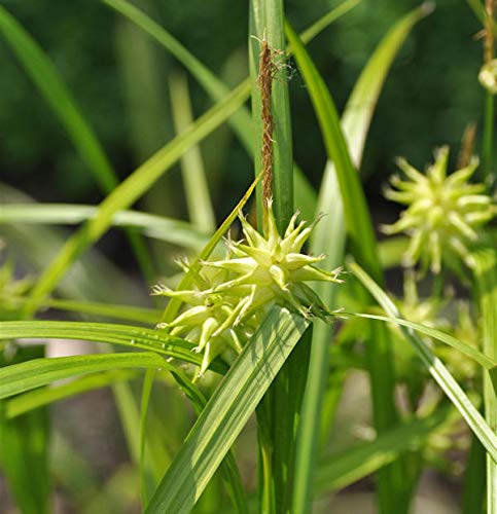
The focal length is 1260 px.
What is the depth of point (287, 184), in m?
0.295
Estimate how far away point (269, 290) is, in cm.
28.5
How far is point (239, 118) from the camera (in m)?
0.402
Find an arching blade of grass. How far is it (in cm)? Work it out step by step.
Location: (334, 244)
Edges: (293, 503), (404, 17)
Span in the image = √((404 - 293)² + (503 - 17)²) = 499 px
True span ≈ 14.9 cm
Distance = focal length × true span / span in the image = 1260 × 14.9 / 499 = 37.6 cm
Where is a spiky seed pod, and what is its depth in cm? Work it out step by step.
Location: (249, 287)
Edges: (175, 334), (313, 225)
Span in the image = √((313 - 175)² + (334 - 225)²) = 176 px
True span ≈ 4.0 cm
Distance = focal length × true span / span in the image = 1260 × 4.0 / 176 = 28.6 cm
